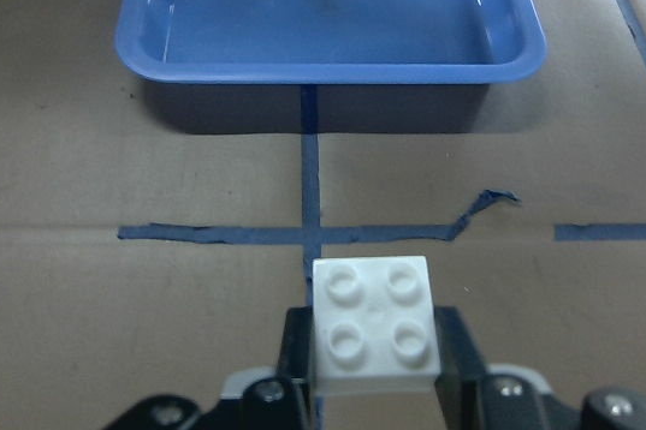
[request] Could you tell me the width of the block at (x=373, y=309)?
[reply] 31 mm.
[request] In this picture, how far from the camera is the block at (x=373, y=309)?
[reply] 147 mm.
